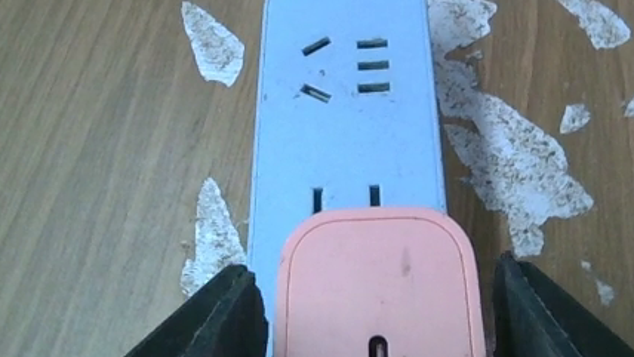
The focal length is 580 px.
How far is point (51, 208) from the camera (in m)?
0.16
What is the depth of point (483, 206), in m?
0.15
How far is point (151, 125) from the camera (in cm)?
17.2
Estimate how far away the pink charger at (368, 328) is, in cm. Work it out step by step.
Actual span ≈ 2.7 cm
Endpoints: (274, 328), (482, 328)
Apparent span = 482 − 274 = 208 px
Depth = focal length × actual span / apparent span = 580 × 2.7 / 208 = 7.5 cm
